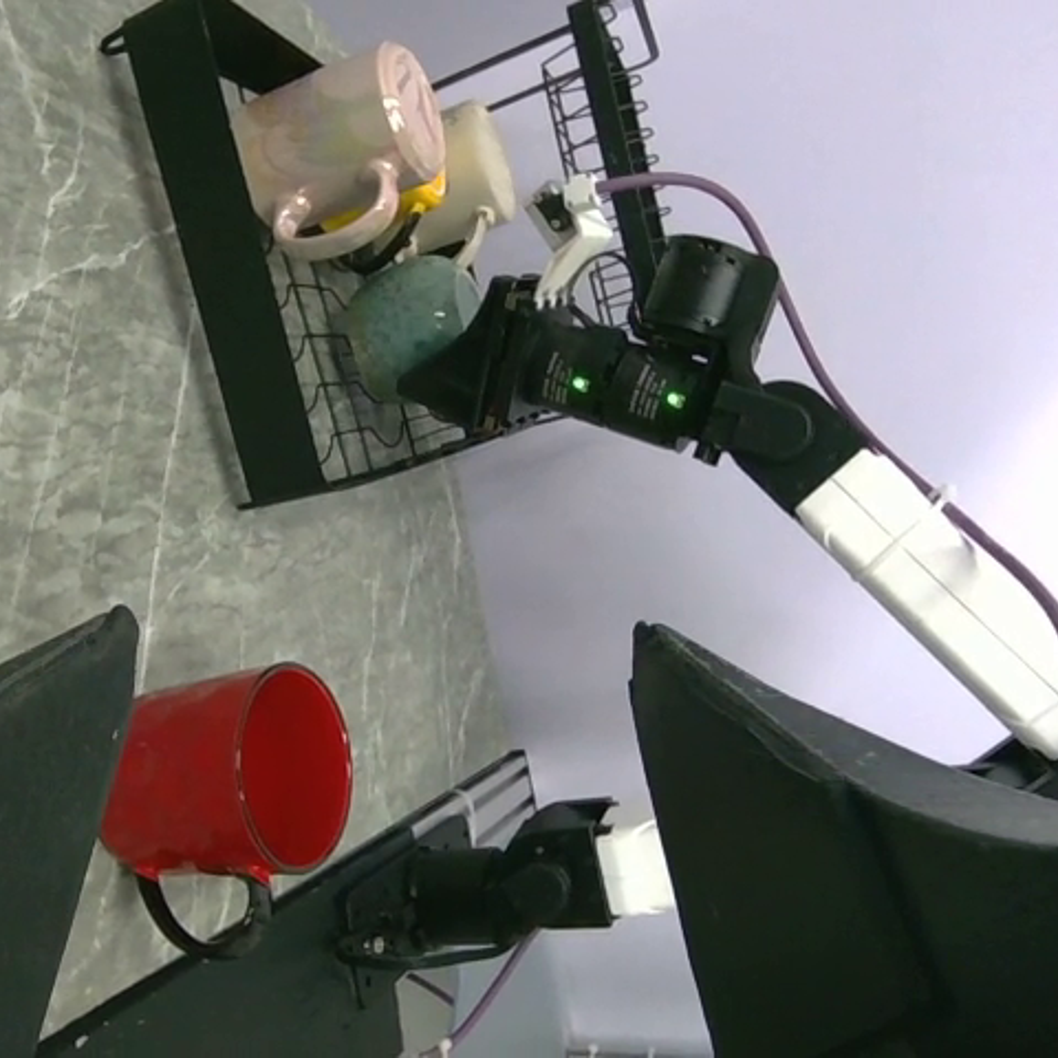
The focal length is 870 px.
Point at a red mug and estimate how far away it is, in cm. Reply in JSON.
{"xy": [234, 761], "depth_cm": 33.6}
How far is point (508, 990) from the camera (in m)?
0.732
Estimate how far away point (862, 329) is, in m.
0.764
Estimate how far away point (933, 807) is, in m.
0.070
